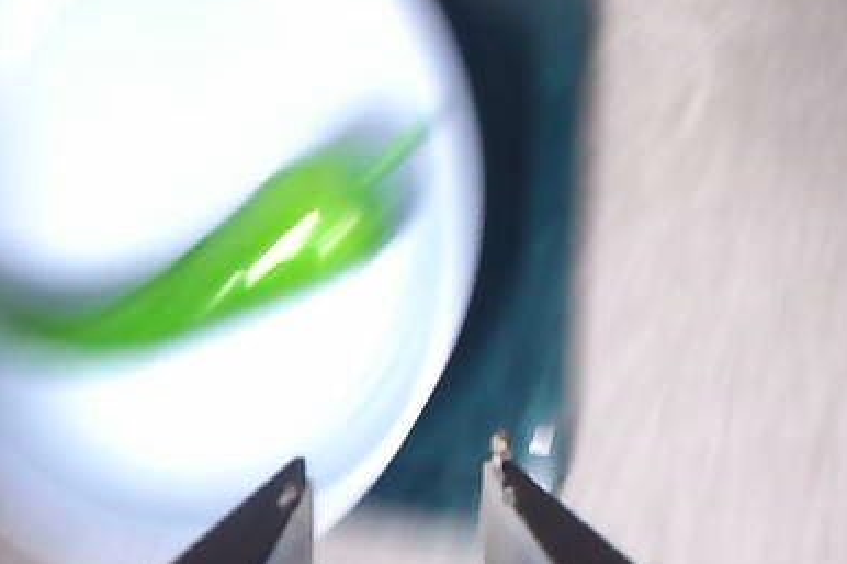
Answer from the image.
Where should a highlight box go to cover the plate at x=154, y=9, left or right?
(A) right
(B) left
(B) left
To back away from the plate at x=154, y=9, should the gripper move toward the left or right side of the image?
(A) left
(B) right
(B) right
